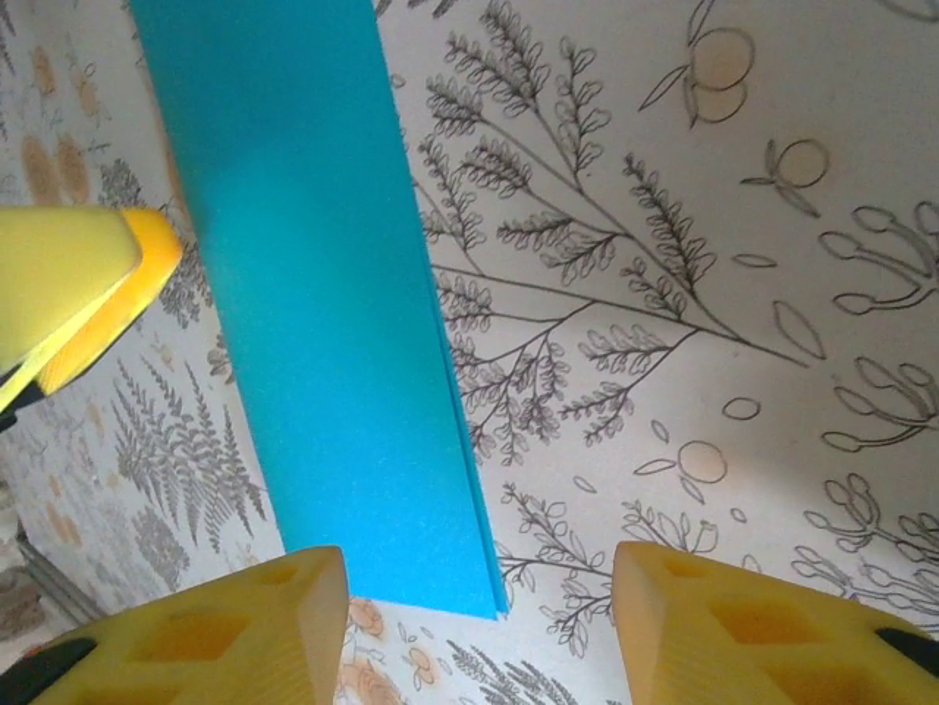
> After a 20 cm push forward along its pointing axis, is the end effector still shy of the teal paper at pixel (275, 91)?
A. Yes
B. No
B
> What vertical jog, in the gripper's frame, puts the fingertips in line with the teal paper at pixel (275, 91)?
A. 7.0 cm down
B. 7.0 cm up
B
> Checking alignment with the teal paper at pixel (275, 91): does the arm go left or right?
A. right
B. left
B
